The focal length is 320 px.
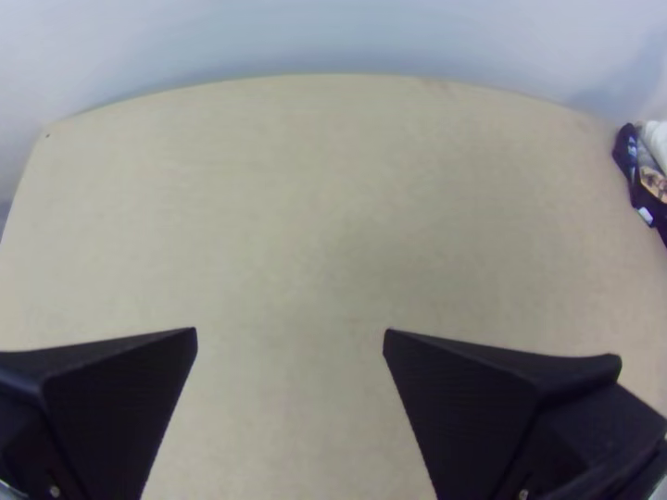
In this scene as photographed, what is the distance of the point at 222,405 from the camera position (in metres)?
0.216

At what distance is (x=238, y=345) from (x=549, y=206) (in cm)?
37.4

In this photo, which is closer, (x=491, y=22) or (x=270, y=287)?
(x=270, y=287)

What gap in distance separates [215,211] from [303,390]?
0.177m

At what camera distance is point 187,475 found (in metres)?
0.188

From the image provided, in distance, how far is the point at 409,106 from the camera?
361 millimetres

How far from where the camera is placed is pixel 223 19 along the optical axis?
0.296m

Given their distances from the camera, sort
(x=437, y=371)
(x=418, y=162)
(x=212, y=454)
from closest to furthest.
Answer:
1. (x=437, y=371)
2. (x=212, y=454)
3. (x=418, y=162)

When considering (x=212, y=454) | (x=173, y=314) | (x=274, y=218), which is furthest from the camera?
(x=274, y=218)

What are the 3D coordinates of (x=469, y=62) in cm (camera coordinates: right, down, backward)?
(22.1, -28.8, -40.5)

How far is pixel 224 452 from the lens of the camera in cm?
20.0

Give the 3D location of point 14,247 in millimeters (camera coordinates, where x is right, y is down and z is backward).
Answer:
(-384, -6, -243)

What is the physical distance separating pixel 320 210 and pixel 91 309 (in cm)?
23.8

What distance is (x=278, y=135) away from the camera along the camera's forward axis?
323 mm

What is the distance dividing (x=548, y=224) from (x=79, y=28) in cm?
61.5

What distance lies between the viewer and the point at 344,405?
22.6 centimetres

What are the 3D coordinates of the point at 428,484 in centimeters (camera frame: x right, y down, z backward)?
(8.6, 18.9, -20.2)

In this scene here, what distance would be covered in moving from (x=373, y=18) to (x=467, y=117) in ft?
0.571

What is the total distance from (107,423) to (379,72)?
48.4 centimetres

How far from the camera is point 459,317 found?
0.261 meters

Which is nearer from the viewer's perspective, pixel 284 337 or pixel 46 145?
pixel 284 337

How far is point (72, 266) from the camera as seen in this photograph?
0.803 feet

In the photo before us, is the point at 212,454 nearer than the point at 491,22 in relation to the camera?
Yes
